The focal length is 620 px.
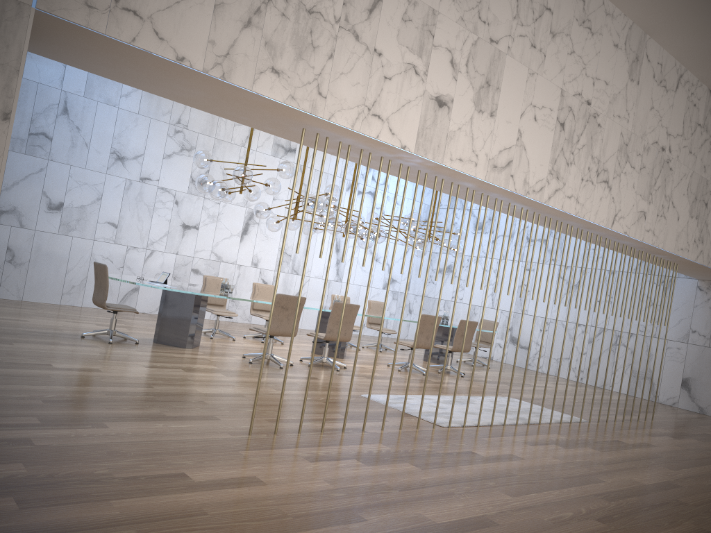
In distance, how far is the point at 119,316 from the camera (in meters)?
10.9

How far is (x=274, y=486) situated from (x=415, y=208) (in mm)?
13367

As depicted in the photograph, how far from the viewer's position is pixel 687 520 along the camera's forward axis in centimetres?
457

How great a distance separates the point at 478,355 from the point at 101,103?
10258 mm

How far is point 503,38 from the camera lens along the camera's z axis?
592 centimetres

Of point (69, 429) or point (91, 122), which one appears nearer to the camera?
point (69, 429)

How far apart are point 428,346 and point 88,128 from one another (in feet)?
23.7

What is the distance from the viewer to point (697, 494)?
17.7 ft

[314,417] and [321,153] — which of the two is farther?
[321,153]

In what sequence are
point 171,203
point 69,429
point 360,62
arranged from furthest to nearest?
1. point 171,203
2. point 360,62
3. point 69,429

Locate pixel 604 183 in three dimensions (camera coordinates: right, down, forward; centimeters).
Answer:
(298, -99, 737)

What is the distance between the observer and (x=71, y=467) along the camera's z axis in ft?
11.5

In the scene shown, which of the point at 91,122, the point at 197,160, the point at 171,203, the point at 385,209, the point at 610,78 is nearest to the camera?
the point at 610,78

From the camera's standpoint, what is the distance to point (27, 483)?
3.20m

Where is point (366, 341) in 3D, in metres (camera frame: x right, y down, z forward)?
(0.27, 1.75, 14.41)

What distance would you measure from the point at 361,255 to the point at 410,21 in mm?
10593

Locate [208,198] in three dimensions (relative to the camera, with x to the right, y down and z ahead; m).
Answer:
(-3.04, -1.42, 12.75)

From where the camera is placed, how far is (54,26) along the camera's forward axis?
3.62 meters

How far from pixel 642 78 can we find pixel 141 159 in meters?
8.71

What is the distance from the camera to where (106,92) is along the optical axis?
11274 millimetres

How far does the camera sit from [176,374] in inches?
263

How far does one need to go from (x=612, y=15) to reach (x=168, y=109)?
27.1 ft

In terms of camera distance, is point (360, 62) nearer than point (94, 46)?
No
